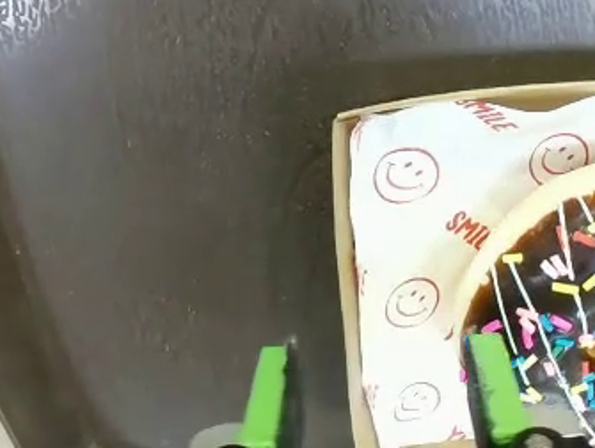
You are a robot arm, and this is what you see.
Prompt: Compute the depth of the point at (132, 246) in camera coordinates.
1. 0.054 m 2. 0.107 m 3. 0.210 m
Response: 3

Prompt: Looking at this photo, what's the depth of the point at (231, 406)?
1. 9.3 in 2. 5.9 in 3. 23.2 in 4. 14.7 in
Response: 1

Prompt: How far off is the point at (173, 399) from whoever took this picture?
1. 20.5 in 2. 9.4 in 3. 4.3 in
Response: 2

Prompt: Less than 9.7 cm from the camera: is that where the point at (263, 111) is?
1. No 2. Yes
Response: 1

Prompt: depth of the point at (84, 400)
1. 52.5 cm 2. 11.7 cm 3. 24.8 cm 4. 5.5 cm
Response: 3

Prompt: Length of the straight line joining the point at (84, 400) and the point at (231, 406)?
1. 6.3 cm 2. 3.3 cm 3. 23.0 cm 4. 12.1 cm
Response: 1

